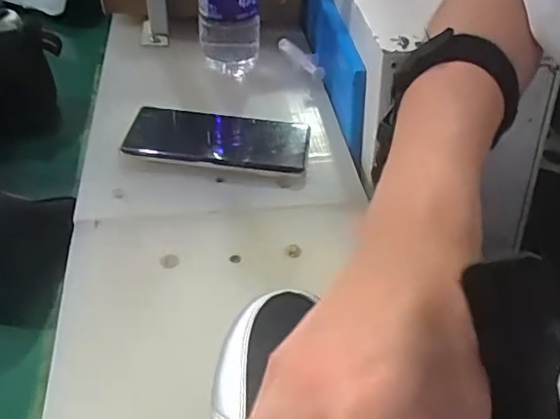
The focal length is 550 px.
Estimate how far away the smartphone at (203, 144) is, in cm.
50.4
